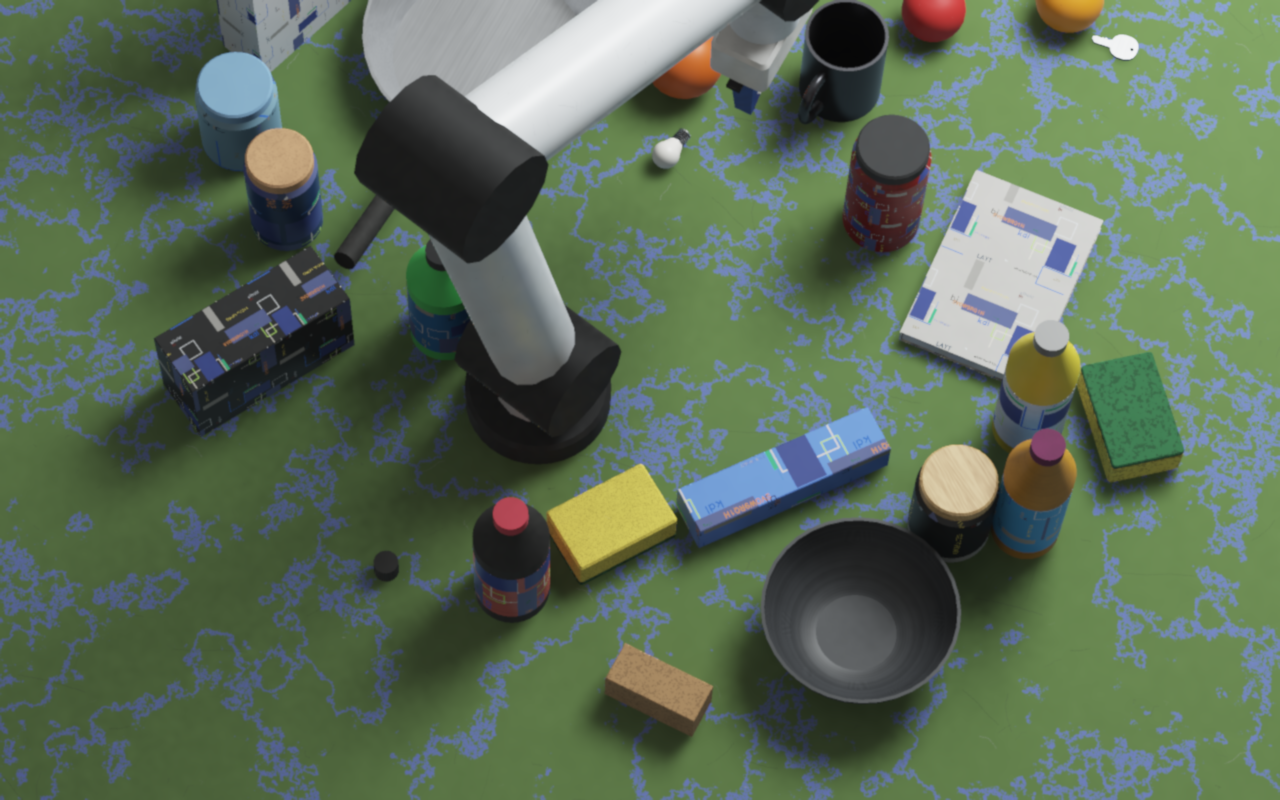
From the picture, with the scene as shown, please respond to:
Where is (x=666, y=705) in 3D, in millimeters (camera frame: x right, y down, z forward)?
(23, 266, 3288)

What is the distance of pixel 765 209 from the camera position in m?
3.545

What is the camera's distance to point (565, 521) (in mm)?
3362

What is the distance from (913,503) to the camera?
334.9 centimetres

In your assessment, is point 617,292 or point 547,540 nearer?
point 547,540

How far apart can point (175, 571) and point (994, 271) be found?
80.2 centimetres

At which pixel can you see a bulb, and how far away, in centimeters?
(670, 149), 354.2 centimeters

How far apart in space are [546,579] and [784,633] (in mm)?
216

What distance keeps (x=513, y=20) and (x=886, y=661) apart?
739 millimetres

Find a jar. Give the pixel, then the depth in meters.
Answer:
[954, 501], 3.306 meters

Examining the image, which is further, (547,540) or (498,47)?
(498,47)

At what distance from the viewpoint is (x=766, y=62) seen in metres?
3.260

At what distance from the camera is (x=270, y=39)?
3.548 metres

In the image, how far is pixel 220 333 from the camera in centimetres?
337.0

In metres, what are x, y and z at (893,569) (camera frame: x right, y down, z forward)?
(0.226, 0.151, 3.369)

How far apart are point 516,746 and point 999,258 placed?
65.1 cm

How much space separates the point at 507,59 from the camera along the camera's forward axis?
360.4 cm

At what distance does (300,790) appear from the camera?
328.8 cm
